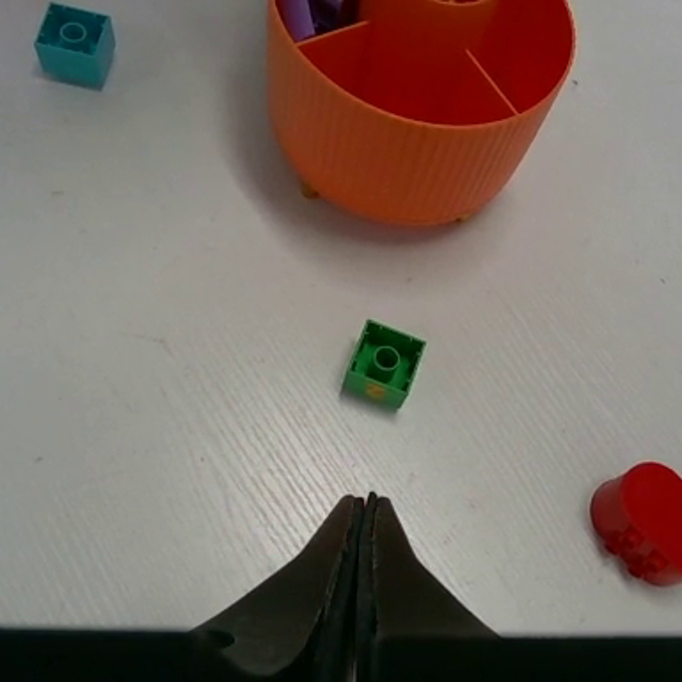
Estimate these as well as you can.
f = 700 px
To spot the red rounded lego at <652, 519> near the beginning of an edge-to-edge sweep of the photo, should the sweep begin at the right or left edge?
Options: left | right

right

In a photo editor, should I drag the red rounded lego at <652, 519> left or right to bring it horizontally closer to the green lego at <384, 363>?
Options: right | left

left

